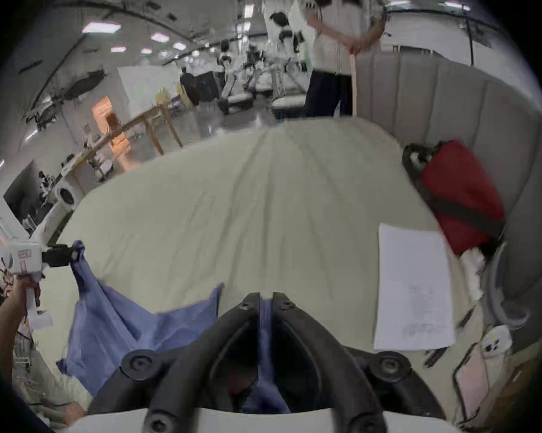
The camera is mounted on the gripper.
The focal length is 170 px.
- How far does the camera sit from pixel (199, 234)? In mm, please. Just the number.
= 341
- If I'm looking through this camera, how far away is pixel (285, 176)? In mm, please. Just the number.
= 432
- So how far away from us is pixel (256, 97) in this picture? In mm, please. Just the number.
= 3648
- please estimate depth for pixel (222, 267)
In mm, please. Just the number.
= 281
